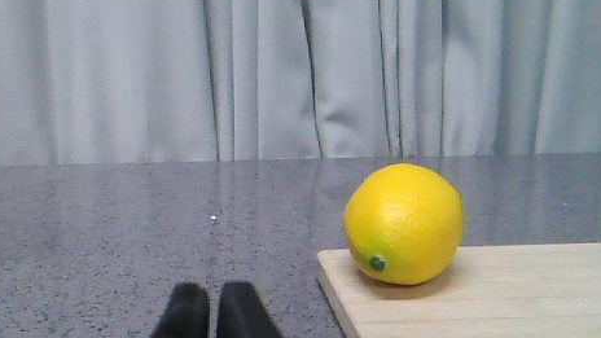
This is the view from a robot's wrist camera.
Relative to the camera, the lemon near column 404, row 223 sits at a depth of 35.0 centimeters.
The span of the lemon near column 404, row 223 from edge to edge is 6.7 centimeters.
